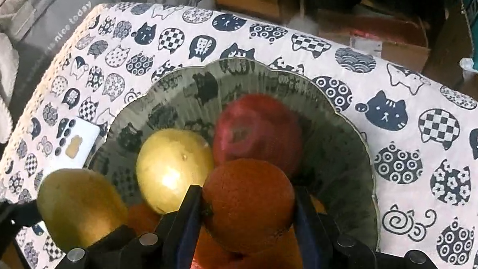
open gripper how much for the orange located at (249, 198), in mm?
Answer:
About 38 mm.
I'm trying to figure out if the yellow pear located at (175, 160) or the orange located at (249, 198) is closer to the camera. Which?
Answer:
The orange.
